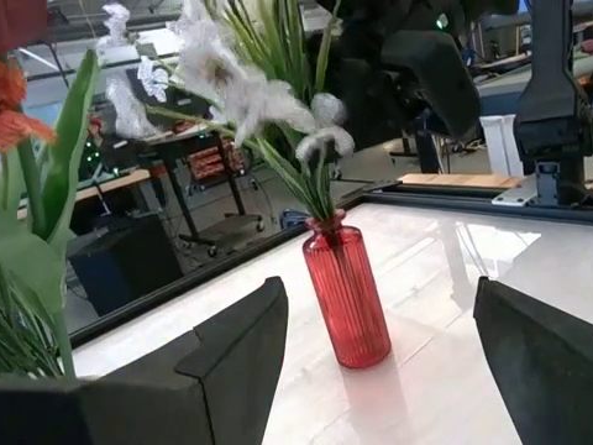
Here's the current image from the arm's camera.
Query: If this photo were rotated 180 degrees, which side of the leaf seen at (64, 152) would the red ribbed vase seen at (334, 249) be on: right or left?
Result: Left
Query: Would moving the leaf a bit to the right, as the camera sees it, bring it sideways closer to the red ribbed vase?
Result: Yes
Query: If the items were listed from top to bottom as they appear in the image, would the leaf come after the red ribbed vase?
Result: No
